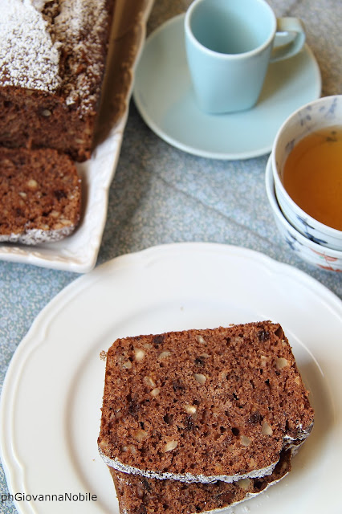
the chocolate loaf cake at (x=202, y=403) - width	105 millimeters
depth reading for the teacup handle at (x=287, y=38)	488 millimeters
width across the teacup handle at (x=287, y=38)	18 millimeters
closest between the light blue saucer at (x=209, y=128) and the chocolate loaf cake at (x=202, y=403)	The chocolate loaf cake
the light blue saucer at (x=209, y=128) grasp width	118 millimeters
